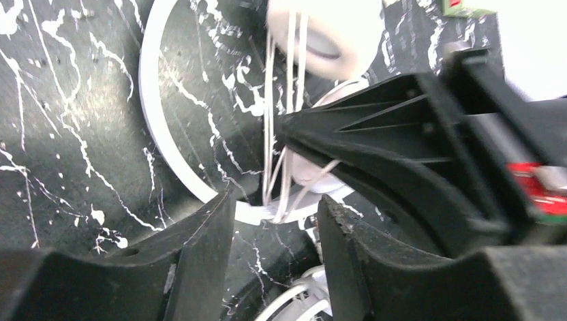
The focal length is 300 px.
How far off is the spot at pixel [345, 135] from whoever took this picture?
15.6 cm

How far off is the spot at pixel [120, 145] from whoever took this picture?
17.7 cm

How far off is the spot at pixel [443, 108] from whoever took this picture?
13.1 cm

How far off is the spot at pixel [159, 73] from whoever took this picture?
18.8 cm

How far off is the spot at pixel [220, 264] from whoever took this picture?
11.5 cm

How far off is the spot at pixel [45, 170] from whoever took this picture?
15.5 cm

